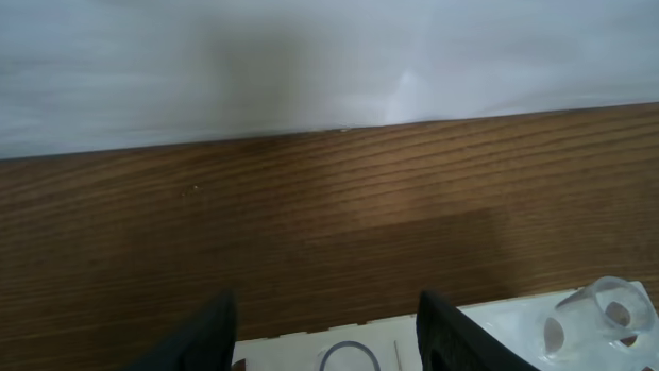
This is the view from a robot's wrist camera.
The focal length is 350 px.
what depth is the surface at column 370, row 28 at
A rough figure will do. 19 cm.
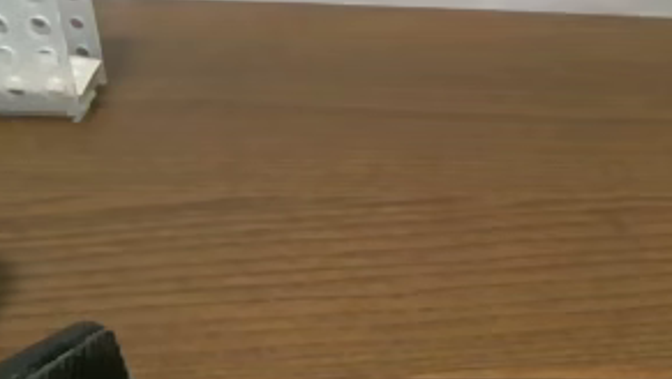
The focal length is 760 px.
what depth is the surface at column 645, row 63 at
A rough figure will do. 55 cm.
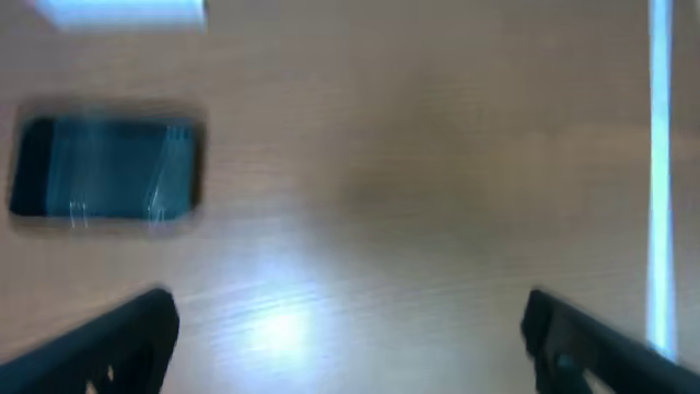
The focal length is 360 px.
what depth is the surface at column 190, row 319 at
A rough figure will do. 40 cm.
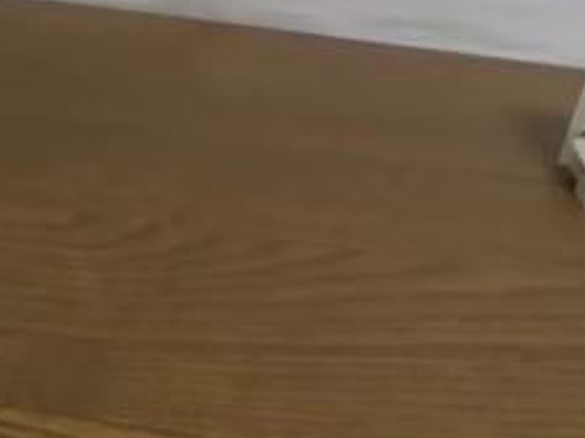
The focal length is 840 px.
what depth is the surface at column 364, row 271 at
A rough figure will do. 41 cm.
